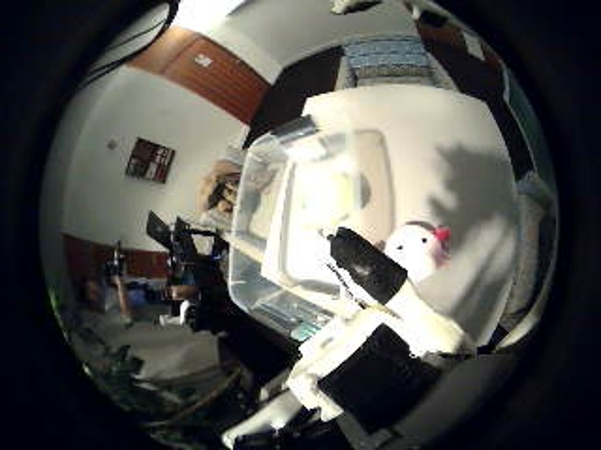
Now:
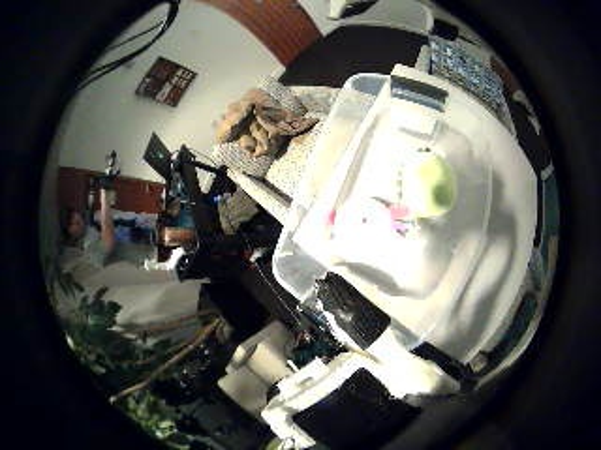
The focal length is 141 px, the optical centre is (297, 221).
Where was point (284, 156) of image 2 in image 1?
[259, 208]
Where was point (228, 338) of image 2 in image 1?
[251, 384]
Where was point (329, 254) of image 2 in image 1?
[282, 278]
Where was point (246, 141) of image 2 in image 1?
[224, 205]
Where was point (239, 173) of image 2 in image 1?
[225, 232]
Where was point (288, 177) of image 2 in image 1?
[265, 224]
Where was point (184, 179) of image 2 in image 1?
[182, 244]
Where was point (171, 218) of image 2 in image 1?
[178, 279]
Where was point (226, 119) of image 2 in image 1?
[204, 190]
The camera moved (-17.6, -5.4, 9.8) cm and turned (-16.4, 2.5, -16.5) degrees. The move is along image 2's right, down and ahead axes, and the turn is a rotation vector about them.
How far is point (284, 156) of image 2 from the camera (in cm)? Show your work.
Same point in image 1: (259, 208)
Lens distortion: small
Without the rotation = (259, 208) rotated by (16.4, -2.5, 16.5) degrees = (261, 152)
Parallax in x = 261 − 284 = -23 px
Pixels from centre = 261 − 297 = -36 px
Depth = (focal length × move right − pixels from centre × move ahead) / parallax = (141 × (-17.6) − (-36) × 9.8) / (-23) = (-2481.6 − (-352.8)) / (-23) = -2128.8 / (-23) = 92.6 cm
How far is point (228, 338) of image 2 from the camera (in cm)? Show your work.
Same point in image 1: (251, 384)
Lens distortion: too large to triangulate
Depth ≈ 97.9 cm
